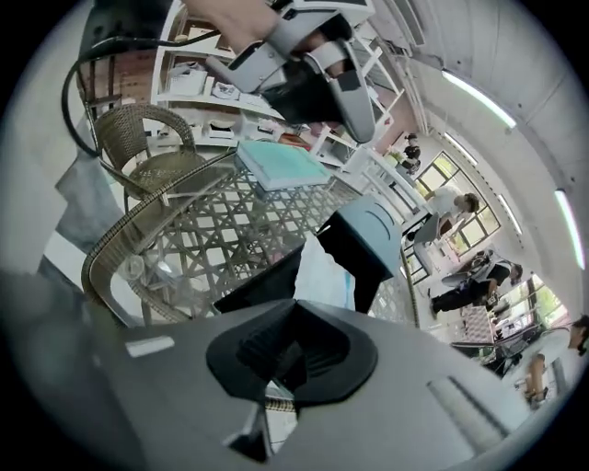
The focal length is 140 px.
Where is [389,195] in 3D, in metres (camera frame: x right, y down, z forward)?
(0.931, -0.362, 1.221)

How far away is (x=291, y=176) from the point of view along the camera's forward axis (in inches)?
12.07

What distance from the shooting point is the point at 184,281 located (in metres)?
0.141

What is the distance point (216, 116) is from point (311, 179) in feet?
5.196

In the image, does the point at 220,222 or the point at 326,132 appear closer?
the point at 220,222

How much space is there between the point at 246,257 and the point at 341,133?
2.490 m

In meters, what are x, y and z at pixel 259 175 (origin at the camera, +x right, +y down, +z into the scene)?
(-0.087, -0.128, 0.296)

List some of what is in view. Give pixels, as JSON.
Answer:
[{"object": "packet", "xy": [323, 275]}, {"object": "black box", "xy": [258, 287]}]

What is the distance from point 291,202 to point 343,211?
0.132m

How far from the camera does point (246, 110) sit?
4.026ft

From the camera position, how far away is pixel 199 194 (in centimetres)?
21.8

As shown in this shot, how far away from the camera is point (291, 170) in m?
0.321

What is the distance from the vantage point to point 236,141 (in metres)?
1.282

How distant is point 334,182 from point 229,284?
1.561 feet

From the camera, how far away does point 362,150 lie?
2395mm

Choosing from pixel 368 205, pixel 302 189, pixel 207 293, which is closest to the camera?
pixel 207 293

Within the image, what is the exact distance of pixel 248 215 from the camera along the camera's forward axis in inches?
9.66

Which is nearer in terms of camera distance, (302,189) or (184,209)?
(184,209)
